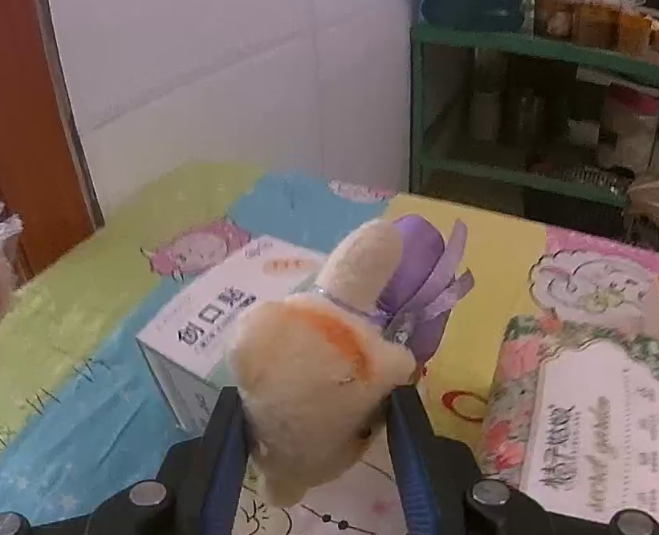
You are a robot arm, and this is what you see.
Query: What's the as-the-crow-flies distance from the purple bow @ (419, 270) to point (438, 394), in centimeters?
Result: 12.6 cm
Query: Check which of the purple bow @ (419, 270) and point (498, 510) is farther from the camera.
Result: the purple bow @ (419, 270)
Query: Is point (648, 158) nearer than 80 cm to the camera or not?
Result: no
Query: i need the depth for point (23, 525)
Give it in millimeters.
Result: 61 mm
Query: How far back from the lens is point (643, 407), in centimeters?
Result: 15.8 cm
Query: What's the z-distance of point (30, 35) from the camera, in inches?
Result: 12.3 in
